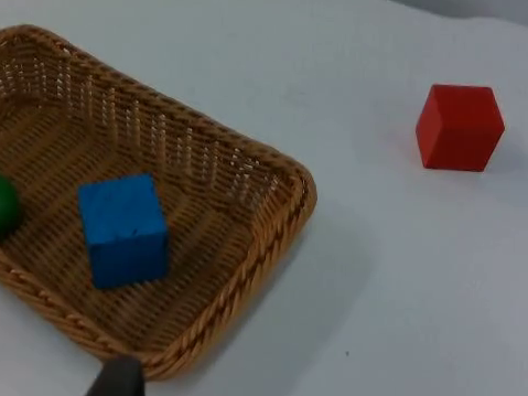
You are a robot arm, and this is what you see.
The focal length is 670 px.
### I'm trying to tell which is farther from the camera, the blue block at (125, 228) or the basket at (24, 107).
the basket

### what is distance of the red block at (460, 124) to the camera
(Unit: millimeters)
~519 millimeters

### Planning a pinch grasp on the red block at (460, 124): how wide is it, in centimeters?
~7 centimeters

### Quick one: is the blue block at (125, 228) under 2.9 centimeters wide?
no

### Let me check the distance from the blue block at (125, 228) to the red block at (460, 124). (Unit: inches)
~11 inches

